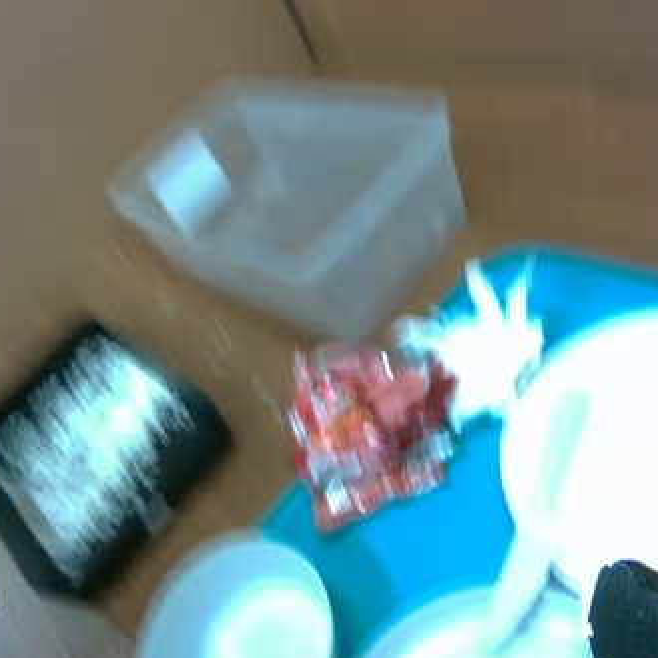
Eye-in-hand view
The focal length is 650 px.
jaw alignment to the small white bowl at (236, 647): 3 centimetres left / 25 centimetres down
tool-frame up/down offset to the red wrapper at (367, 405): 14 centimetres down
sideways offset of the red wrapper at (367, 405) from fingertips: 5 centimetres right
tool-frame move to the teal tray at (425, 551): 8 centimetres right / 19 centimetres down / 23 centimetres forward
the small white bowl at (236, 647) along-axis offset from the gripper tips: 21 centimetres
